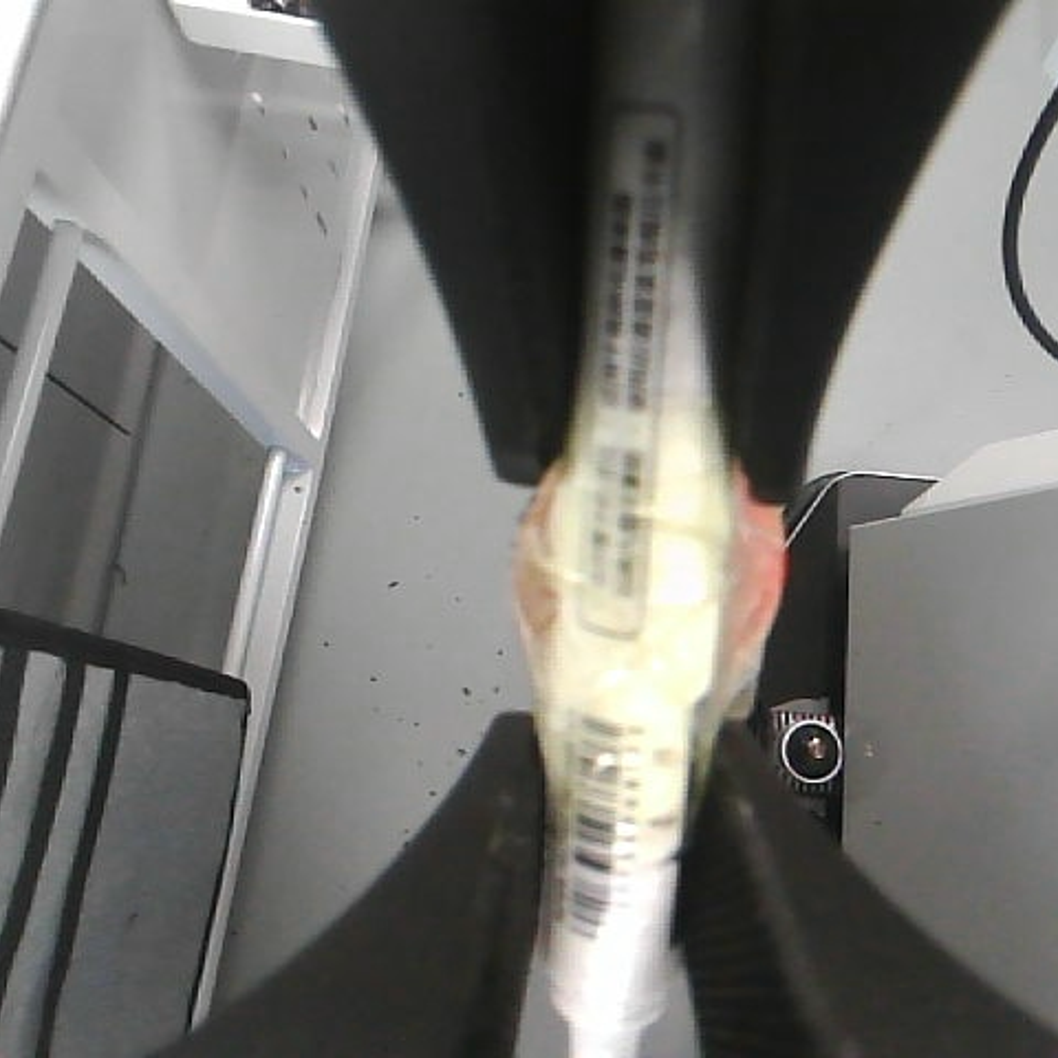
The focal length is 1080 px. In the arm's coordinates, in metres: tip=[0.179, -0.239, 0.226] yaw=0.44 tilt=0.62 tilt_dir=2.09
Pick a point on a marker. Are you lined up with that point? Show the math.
Marker: at (631, 552)
Going straight down, the gripper lands at: (614, 794)
Error right in the picture: about 0.002 m
Error up in the picture: about 0.020 m
Picture right, in the arm's axes = (cos(yaw), sin(yaw)) = (cos(0.44), sin(0.44)) = (0.905, 0.426)
Picture up, in the arm's axes = (-sin(yaw), cos(yaw)) = (-0.426, 0.905)
Move = error right * picture right + error up * picture up = 0.002 * (0.905, 0.426) + 0.020 * (-0.426, 0.905) = (-0.007, 0.019) m
New position = tip + move = (0.179, -0.239) + (-0.007, 0.019) = (0.172, -0.220) m
Length of the move = sqrt((-0.007)^2 + 0.019^2) = 0.02025 m
Lined up (within 0.02 m)? 0.02025 >= 0.02, so no
